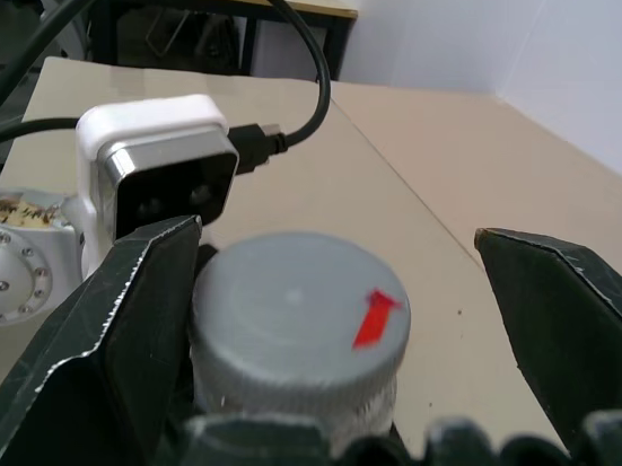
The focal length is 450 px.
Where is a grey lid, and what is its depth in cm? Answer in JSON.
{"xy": [291, 315], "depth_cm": 8.3}
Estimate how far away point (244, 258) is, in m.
0.10
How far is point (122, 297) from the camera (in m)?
0.06
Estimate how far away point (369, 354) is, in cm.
8.2
